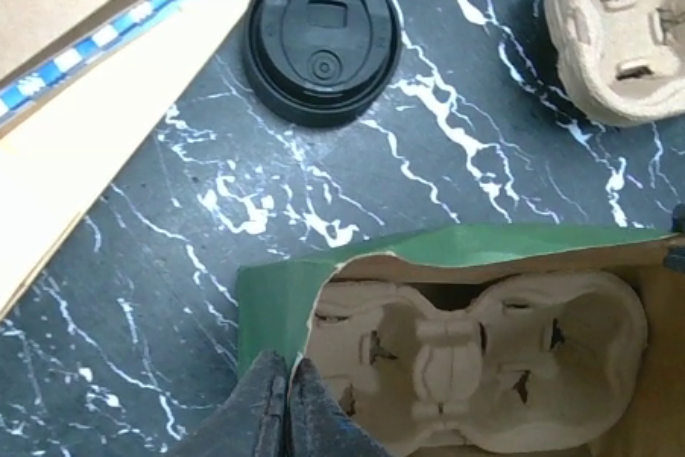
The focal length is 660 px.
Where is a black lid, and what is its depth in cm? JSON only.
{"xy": [324, 31], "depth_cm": 35.0}
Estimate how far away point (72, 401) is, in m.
0.384
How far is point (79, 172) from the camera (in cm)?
37.3
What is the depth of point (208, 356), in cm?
39.0
